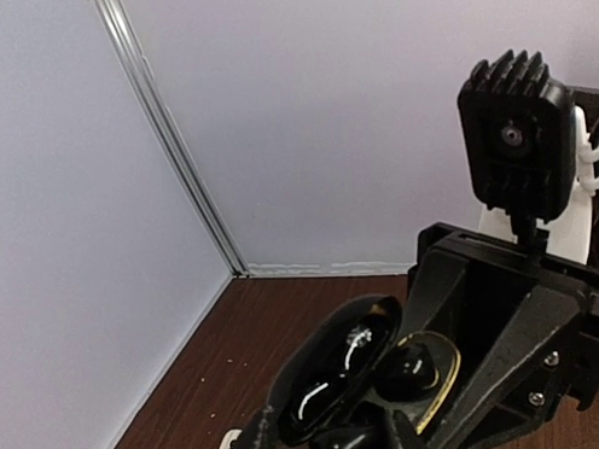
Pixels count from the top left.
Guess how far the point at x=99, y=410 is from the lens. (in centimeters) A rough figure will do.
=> 60
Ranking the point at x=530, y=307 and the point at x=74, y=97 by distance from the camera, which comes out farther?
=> point at x=74, y=97
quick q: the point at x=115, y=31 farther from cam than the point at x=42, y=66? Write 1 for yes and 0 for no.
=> 1
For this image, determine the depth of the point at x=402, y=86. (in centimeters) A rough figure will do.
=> 56
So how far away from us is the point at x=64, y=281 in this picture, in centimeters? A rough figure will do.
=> 59
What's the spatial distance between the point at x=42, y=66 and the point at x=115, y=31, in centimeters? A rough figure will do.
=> 18
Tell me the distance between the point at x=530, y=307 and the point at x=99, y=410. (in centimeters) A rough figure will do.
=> 70
